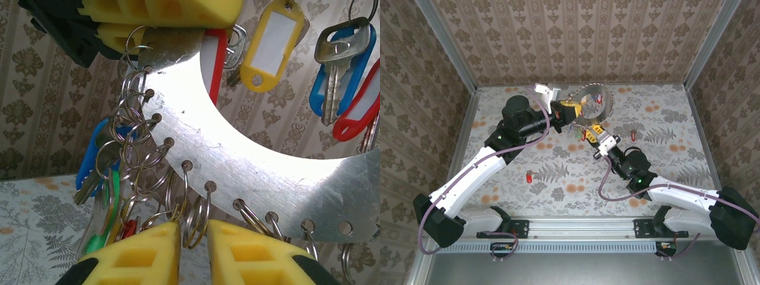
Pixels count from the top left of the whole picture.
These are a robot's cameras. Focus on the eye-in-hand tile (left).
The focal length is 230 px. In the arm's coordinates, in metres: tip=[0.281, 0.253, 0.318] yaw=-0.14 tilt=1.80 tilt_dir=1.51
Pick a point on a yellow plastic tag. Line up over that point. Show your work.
Yellow plastic tag: at (273, 41)
Where the gripper would land: (194, 230)
Gap right in the picture ≈ 0.013 m
Gap up in the picture ≈ 0.038 m
Picture right, in the arm's axes = (cos(yaw), sin(yaw)) = (cos(-0.14), sin(-0.14)) = (0.990, -0.140)
Picture up, in the arm's axes = (-sin(yaw), cos(yaw)) = (0.140, 0.990)
Move = gap right * picture right + gap up * picture up = 0.013 * (0.990, -0.140) + 0.038 * (0.140, 0.990) = (0.018, 0.036) m
New position = tip + move = (0.281, 0.253) + (0.018, 0.036) = (0.299, 0.289) m
Length of the move = sqrt(0.018^2 + 0.036^2) = 0.040 m
Lined up to begin with (within 0.02 m)? 0.040 >= 0.02, so no
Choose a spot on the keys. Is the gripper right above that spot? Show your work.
Keys: at (335, 65)
Where the gripper would land: (194, 230)
Gap right in the picture ≈ 0.044 m
Gap up in the picture ≈ 0.032 m
Picture right, in the arm's axes = (cos(yaw), sin(yaw)) = (cos(-0.14), sin(-0.14)) = (0.990, -0.140)
Picture up, in the arm's axes = (-sin(yaw), cos(yaw)) = (0.140, 0.990)
Move = gap right * picture right + gap up * picture up = 0.044 * (0.990, -0.140) + 0.032 * (0.140, 0.990) = (0.048, 0.026) m
New position = tip + move = (0.281, 0.253) + (0.048, 0.026) = (0.329, 0.279) m
Length of the move = sqrt(0.048^2 + 0.026^2) = 0.055 m
Lined up (within 0.02 m)? 0.055 >= 0.02, so no
